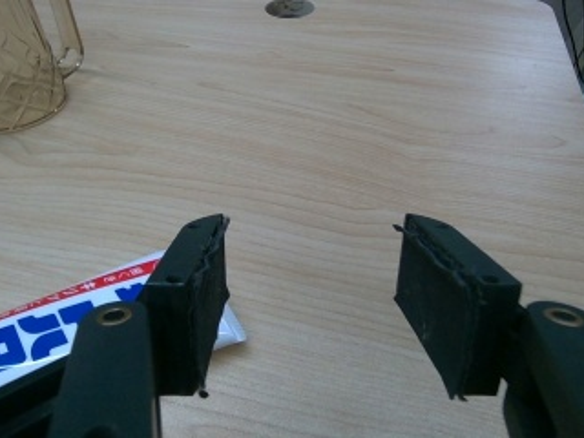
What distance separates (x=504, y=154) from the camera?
25.0 cm

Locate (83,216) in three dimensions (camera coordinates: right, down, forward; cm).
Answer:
(-11.6, -0.2, 21.5)

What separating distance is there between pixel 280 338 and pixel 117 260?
0.302 feet

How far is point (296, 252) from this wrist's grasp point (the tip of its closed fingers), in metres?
0.088

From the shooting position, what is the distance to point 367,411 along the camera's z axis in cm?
15.2

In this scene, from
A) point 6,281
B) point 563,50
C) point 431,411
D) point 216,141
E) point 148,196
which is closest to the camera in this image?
point 431,411

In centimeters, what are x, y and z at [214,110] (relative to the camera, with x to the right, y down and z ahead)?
(-5.5, -7.7, 28.0)

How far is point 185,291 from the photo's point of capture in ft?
0.232

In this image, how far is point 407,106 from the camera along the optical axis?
0.283 meters

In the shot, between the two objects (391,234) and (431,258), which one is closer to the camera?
(431,258)

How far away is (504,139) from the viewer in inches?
10.21

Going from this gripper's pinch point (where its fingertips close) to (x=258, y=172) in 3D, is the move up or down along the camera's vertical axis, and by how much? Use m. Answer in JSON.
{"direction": "up", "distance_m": 0.034}

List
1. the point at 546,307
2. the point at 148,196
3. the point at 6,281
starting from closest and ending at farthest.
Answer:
the point at 546,307, the point at 6,281, the point at 148,196

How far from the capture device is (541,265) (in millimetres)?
196

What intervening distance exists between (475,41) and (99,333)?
0.384 meters

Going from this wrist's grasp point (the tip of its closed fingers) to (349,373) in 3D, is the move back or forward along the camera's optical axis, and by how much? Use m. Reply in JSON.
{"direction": "forward", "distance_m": 0.049}

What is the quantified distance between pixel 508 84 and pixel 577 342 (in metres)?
0.293

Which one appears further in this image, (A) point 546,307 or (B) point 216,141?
(B) point 216,141

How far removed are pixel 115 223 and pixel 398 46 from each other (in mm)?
273

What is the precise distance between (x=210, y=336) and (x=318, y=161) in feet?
0.577

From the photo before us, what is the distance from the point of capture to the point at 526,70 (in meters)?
0.316

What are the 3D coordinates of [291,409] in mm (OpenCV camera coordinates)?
(0, 73, 152)

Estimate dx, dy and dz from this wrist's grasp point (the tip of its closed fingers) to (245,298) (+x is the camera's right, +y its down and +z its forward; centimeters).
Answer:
(-2.7, 3.0, 7.1)

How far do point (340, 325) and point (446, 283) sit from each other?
0.325 feet

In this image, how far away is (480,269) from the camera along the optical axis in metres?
0.077

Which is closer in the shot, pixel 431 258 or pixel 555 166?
pixel 431 258

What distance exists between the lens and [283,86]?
11.86 inches
